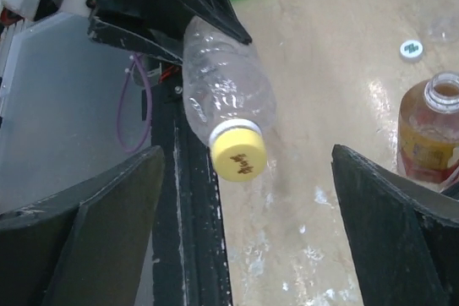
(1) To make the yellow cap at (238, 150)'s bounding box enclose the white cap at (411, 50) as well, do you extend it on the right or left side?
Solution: Right
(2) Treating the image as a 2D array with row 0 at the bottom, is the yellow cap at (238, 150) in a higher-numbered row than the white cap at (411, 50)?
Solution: No
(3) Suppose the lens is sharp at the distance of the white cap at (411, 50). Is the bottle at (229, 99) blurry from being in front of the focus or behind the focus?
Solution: In front of the focus
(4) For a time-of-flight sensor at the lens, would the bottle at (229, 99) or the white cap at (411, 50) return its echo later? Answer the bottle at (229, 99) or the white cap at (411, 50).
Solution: The white cap
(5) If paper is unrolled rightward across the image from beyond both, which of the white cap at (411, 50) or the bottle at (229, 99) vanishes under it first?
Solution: The bottle
